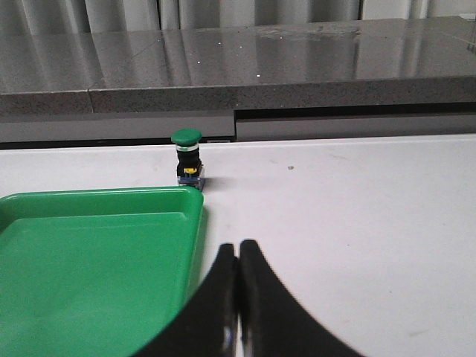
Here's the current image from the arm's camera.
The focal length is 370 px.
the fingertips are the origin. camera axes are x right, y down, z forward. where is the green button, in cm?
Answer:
(-6.3, -7.2, 33.3)
